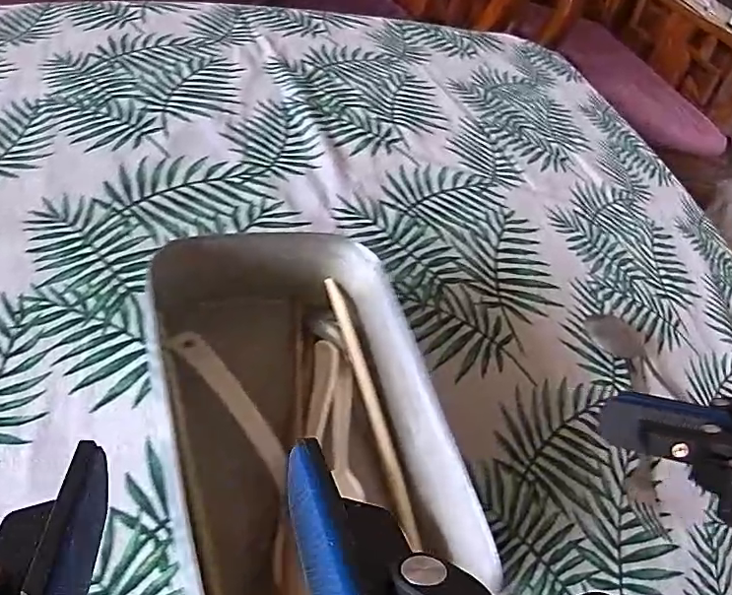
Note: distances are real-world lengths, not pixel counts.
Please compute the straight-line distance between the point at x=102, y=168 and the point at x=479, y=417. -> roughly 11.7 in
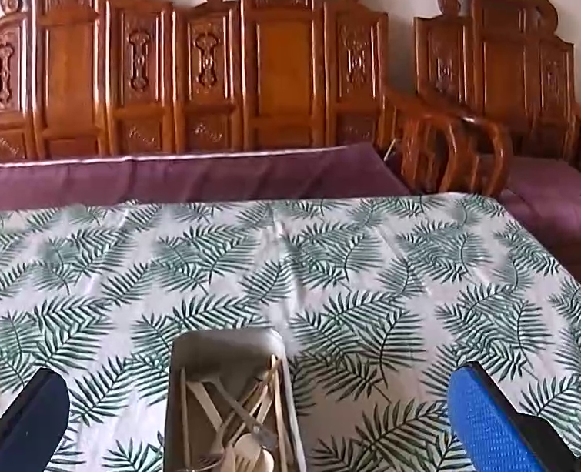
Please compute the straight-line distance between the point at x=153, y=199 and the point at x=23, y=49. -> roughly 30.6 in
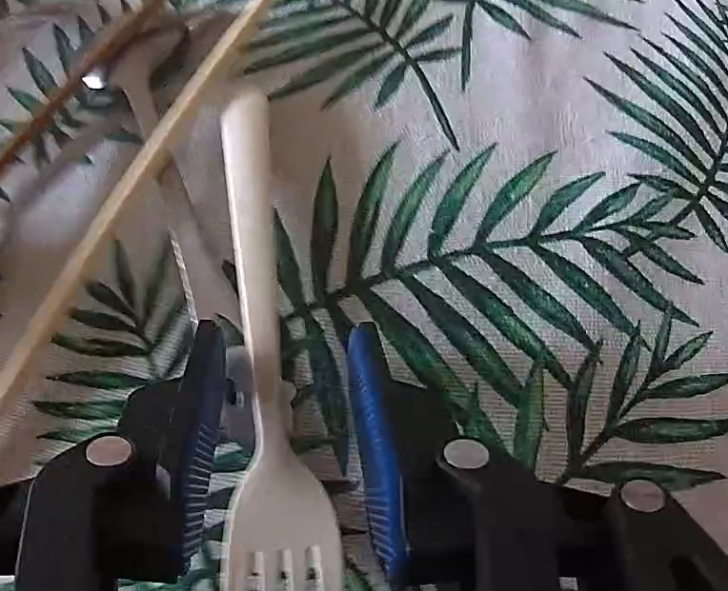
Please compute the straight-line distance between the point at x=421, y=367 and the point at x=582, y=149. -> roughly 3.1 in
